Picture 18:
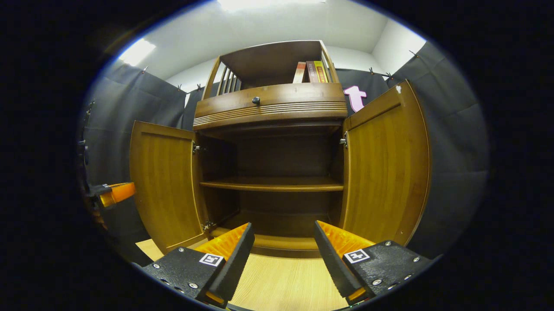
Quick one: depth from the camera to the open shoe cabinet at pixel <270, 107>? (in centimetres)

44.7 cm

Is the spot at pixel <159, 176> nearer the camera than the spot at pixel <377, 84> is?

yep

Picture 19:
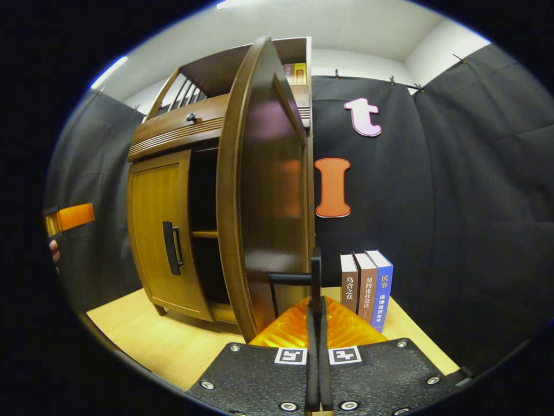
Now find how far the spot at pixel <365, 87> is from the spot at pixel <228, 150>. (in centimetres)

123.4 cm

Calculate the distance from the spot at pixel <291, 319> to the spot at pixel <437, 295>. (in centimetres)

112.6 cm

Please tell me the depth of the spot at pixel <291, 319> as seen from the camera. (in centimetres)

10.0 cm

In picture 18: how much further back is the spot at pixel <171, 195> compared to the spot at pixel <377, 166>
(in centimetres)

16.2 cm

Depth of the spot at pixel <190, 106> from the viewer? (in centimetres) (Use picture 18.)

125.6 cm

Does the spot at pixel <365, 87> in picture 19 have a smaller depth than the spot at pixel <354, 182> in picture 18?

nope

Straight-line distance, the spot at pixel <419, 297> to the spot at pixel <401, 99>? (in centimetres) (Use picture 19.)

142.3 cm

